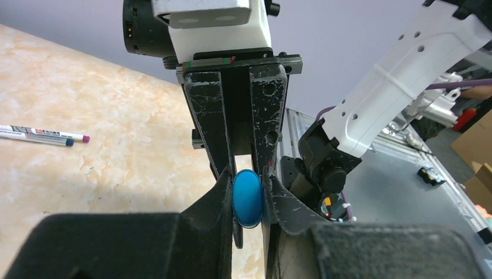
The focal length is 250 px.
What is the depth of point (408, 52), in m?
0.288
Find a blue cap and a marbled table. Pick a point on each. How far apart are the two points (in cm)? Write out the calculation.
Blue cap: at (247, 199), depth ≈ 11.5 cm
Marbled table: at (127, 139), depth ≈ 42.0 cm
Difference across the image ≈ 20.7 cm
Depth difference = 42.0 − 11.5 = 30.5 cm
Straight-line distance = √(difference across the image² + depth difference²) = √(20.7² + 30.5²) = 36.9 cm
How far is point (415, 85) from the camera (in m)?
0.294
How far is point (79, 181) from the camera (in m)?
0.336
